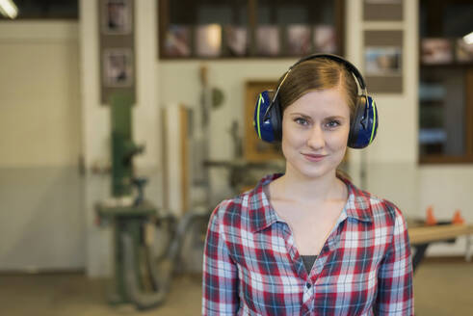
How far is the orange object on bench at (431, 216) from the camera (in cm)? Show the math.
Endpoints: (428, 206), (434, 225)
True span ≈ 12.2 cm
Span in the image = √((434 - 428)² + (225 - 206)²) = 20 px
Focal length ≈ 470 px
Depth = focal length · true span / span in the image = 470 · 12.2 / 20 = 286.7 cm
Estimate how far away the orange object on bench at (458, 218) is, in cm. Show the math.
Endpoints: (458, 209), (458, 224)
True span ≈ 9.2 cm
Span in the image = 224 - 209 = 15 px
Depth = focal length · true span / span in the image = 470 · 9.2 / 15 = 288.3 cm
